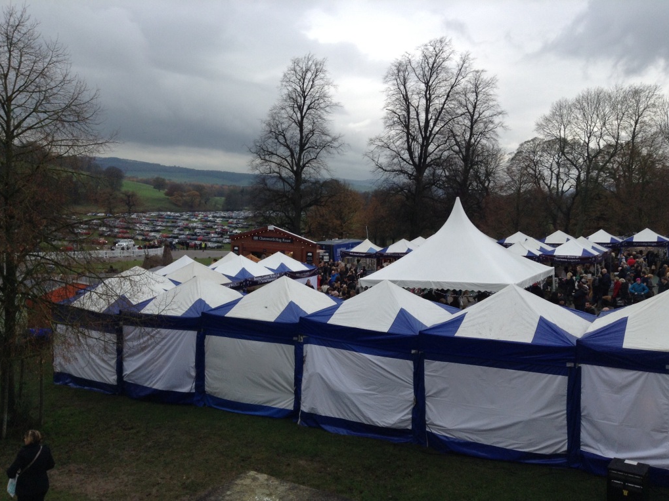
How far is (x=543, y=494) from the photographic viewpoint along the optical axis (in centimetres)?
587

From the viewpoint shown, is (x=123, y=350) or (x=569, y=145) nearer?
(x=123, y=350)

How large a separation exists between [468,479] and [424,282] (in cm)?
635

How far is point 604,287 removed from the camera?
16.7m

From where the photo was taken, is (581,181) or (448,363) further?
(581,181)

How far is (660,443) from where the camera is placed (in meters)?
5.85

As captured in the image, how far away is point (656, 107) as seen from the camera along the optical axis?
38547 mm

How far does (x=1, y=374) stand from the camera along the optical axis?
7.66m

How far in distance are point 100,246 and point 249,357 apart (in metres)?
3.09

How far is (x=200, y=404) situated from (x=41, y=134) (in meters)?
5.32

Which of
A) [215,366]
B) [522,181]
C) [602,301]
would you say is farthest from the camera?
[522,181]

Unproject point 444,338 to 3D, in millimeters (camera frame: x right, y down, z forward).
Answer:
(1576, 1270, 7034)

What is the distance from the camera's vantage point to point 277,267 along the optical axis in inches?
735

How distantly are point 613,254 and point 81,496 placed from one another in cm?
2983

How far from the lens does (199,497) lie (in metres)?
5.77

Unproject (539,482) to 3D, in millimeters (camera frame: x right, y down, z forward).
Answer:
(2583, 2928, 6170)

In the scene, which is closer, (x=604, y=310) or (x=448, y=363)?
(x=448, y=363)

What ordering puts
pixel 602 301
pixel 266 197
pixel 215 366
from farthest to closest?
pixel 266 197 > pixel 602 301 > pixel 215 366

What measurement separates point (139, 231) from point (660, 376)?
310 inches

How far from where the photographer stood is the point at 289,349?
8.41 meters

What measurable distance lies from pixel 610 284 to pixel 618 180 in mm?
28004

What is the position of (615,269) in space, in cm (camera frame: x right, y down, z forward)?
(1371, 94, 2387)

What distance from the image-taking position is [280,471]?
6.62 m
